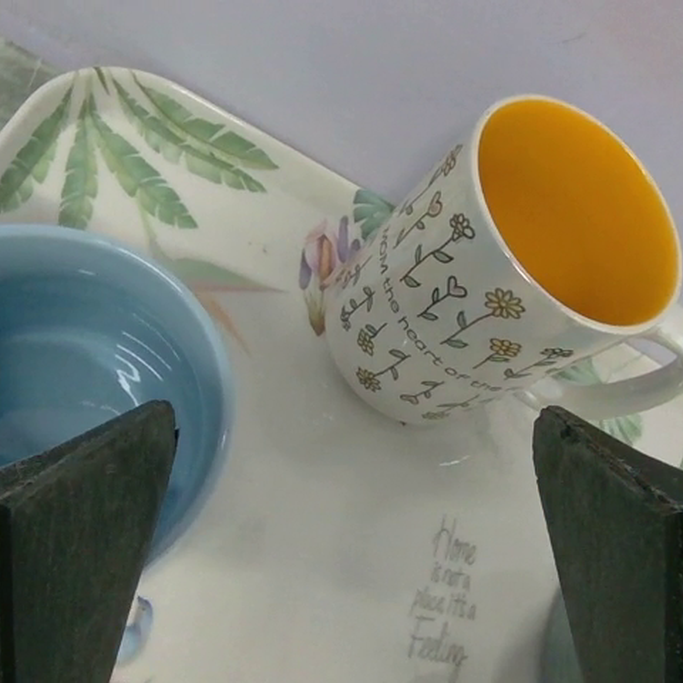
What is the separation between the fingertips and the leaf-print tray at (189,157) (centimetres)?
It measures 18.0 cm.
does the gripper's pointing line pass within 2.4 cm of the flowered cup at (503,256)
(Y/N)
N.
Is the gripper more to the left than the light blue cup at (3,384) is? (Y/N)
N.
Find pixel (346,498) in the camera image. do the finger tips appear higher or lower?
In the camera image, the finger tips appear higher than pixel (346,498).
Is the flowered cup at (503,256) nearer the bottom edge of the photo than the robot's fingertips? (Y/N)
N.
